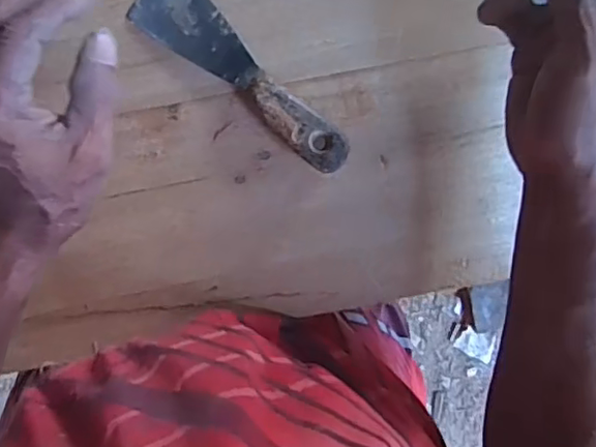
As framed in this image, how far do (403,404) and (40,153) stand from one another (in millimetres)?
268

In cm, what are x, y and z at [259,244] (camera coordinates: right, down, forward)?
(-2.6, 1.2, 42.5)

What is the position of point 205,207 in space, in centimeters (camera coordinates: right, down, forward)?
(-6.2, -1.3, 41.6)

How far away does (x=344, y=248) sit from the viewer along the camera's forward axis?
42.6 cm

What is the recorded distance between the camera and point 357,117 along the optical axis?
0.40 m

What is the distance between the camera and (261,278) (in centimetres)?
43.0

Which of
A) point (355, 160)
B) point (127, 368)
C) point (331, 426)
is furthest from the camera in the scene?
point (355, 160)

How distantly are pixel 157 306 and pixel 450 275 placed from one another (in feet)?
0.66

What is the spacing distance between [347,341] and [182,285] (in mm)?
122

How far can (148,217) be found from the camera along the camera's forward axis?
0.41 meters

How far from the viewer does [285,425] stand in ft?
1.01

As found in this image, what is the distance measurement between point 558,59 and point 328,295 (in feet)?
0.72

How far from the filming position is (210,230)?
1.380 feet

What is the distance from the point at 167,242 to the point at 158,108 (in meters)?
0.09

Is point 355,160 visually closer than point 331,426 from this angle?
No

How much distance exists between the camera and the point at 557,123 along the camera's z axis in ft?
1.01

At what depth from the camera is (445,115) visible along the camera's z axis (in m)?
0.41

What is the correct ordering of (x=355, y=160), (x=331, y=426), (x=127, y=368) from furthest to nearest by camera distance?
1. (x=355, y=160)
2. (x=127, y=368)
3. (x=331, y=426)

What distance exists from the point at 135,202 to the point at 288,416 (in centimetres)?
17.5

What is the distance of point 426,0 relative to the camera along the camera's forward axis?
1.264 feet

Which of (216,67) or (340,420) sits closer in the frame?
(340,420)

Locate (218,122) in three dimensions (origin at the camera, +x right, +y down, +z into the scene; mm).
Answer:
(-52, -68, 399)
